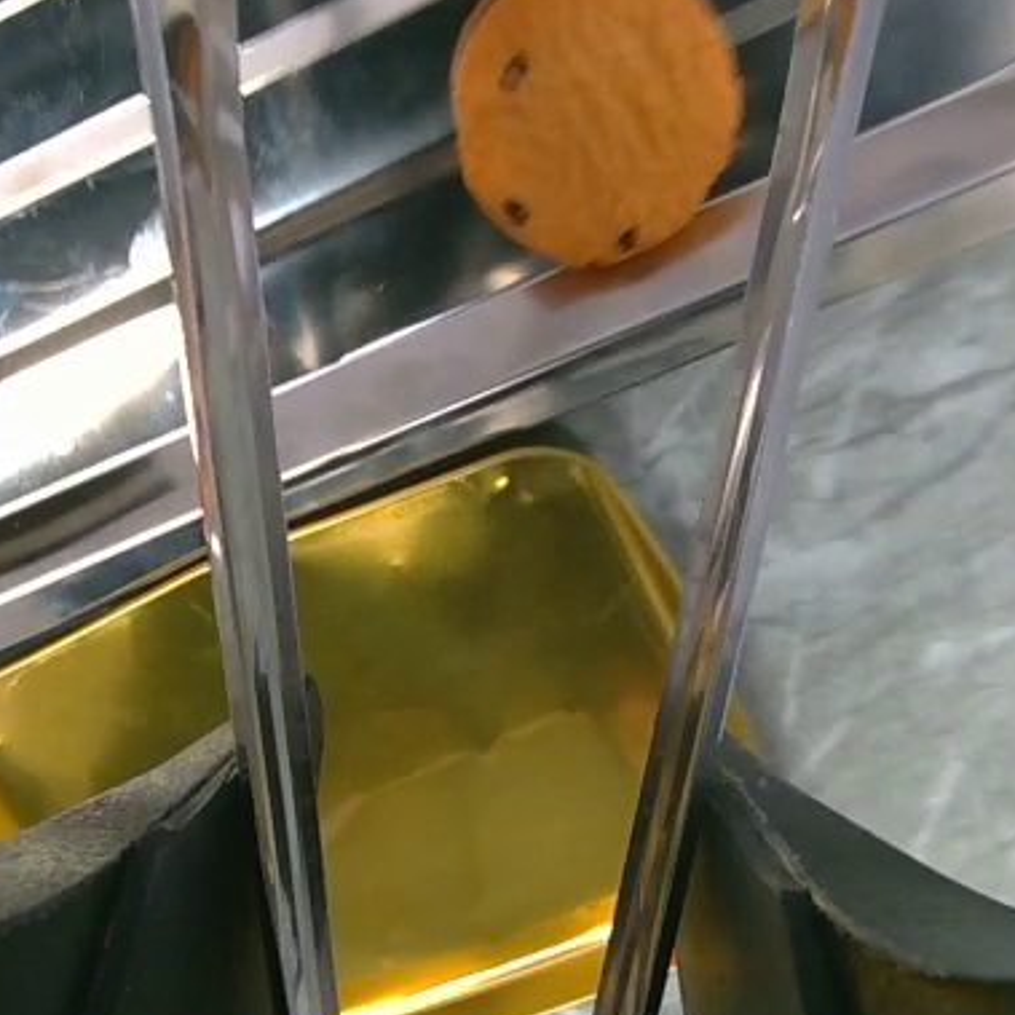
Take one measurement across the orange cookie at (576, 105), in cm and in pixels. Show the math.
True size ≈ 4.2 cm
Edge pixels: (451, 105), (743, 105)
Apparent size = 743 - 451 = 292 px
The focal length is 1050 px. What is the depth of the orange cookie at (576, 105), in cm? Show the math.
Distance from the camera = focal length * true size / apparent size = 1050 * 4.2 / 292 = 15.1 cm
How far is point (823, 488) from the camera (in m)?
0.21
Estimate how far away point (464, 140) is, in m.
0.15
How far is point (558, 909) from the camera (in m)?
0.29
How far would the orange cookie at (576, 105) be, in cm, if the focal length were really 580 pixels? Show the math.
Distance from the camera = focal length * true size / apparent size = 580 * 4.2 / 292 = 8.3 cm
